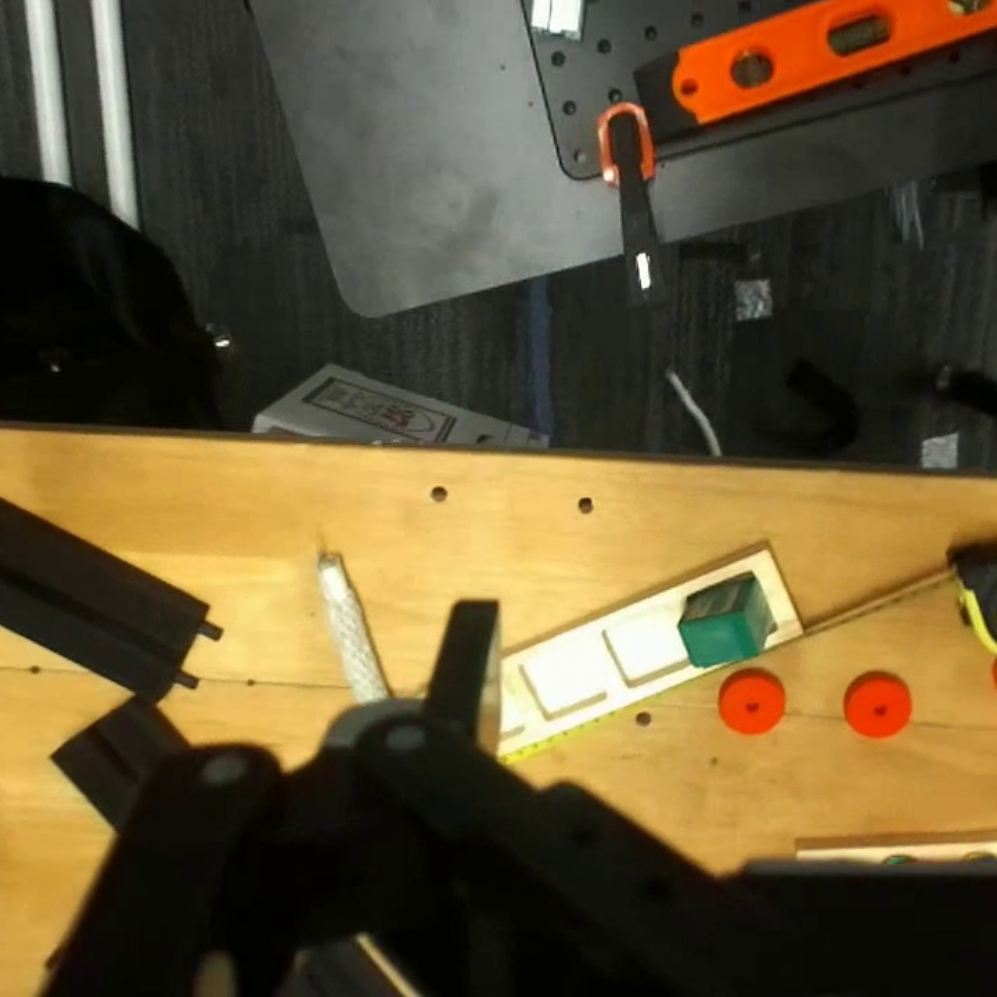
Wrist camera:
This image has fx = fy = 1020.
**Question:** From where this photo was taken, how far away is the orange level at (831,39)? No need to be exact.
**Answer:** 52 cm, roughly.

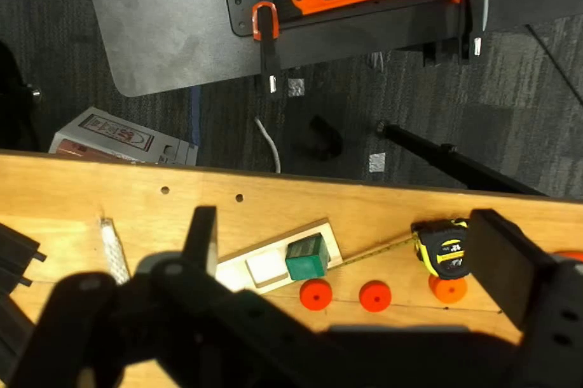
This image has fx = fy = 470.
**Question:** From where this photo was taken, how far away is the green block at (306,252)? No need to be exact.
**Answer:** 49 cm, roughly.

